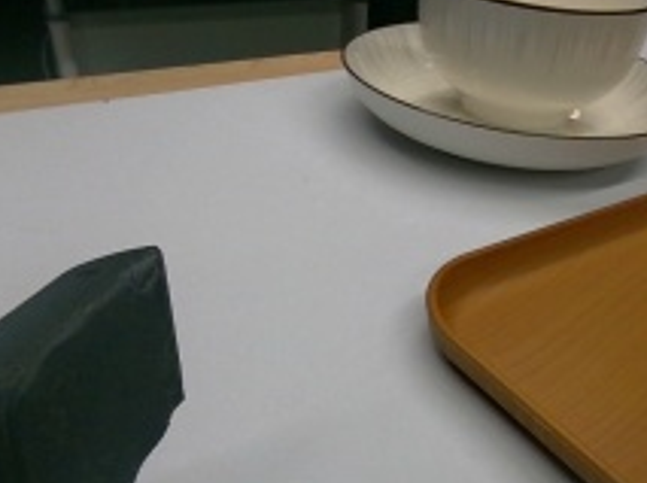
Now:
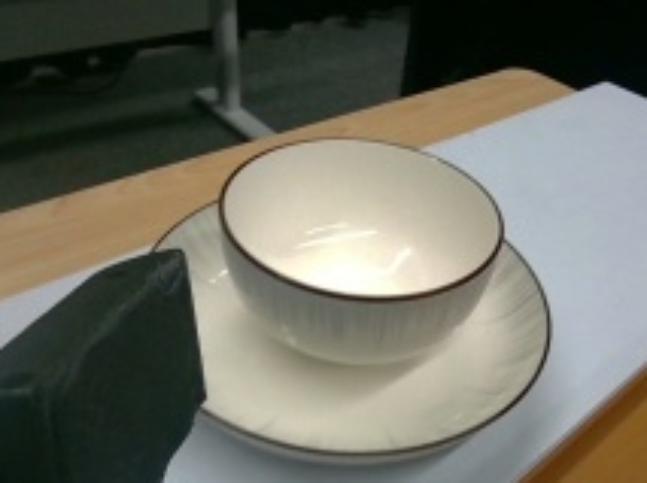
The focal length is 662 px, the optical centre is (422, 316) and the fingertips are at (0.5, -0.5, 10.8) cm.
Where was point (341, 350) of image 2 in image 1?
[517, 81]
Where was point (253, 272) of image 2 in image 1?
out of view
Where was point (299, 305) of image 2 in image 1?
[489, 20]
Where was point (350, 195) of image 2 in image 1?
out of view
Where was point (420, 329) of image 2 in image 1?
[587, 55]
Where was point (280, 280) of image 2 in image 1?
out of view
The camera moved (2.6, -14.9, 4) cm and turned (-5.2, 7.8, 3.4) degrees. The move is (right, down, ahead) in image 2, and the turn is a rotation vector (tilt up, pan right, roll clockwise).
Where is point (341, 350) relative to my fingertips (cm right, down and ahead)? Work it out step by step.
Match in image 1: (517, 81)
Lens distortion: small
Corrected for the turn = (517, 81) rotated by (5.2, -7.8, -3.4) degrees = (412, 11)
Parallax in y = 11 - 350 = -339 px
Pixels from centre = 11 - 316 = -305 px
Depth = (focal length * move down - pixels from centre * move ahead) / parallax = (662 * (-14.9) - (-305) * 4) / (-339) = (-9863.8 - (-1220)) / (-339) = -8643.8 / (-339) = 25.5 cm
Right of the camera = (x - centre x) * depth / focal length = (341 - 422) * 25.5 / 662 = -3.1 cm
Down from the camera = (y - centre y) * depth / focal length = (350 - 316) * 25.5 / 662 = 1.3 cm
From the fingertips = (right, down, depth) - fingertips = (-3.1, 1.3, 25.5) - (0.5, -0.5, 10.8) = (-3.6, 1.8, 14.7) cm
Between the fingers? no
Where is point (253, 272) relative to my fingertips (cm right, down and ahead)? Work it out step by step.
Match in image 1: out of view, so can't triangulate
Depth ≈ 23.2 cm
Right of the camera = (x - centre x) * depth / focal length = (253 - 422) * 23.2 / 662 = -5.9 cm
Down from the camera = (y - centre y) * depth / focal length = (272 - 316) * 23.2 / 662 = -1.5 cm
From the fingertips = (right, down, depth) - fingertips = (-5.9, -1.5, 23.2) - (0.5, -0.5, 10.8) = (-6.4, -1.0, 12.4) cm
Between the fingers? no
